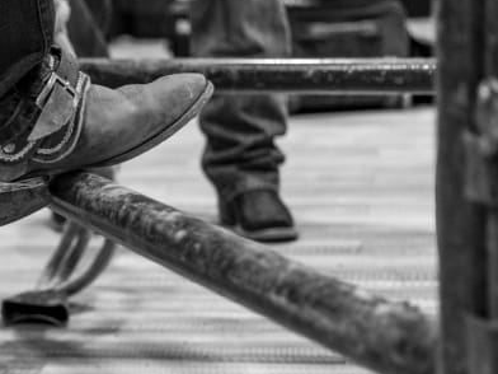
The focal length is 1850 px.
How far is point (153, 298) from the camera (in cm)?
301.0
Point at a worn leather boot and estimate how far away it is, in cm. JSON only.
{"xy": [67, 141], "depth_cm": 204.9}
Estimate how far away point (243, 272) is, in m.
1.70
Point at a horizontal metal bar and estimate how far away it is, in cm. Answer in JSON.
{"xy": [248, 275], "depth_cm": 169.4}
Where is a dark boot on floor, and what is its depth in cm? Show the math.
Pixel: (258, 216)
Opposite edges: (220, 205), (297, 232)
Size in the image = √((297 - 220)² + (232 - 205)²) = 82 px
Physical size ≈ 15.5 cm
Depth = focal length × physical size / size in the image = 1850 × 15.5 / 82 = 349.7 cm
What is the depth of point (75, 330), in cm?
283.1
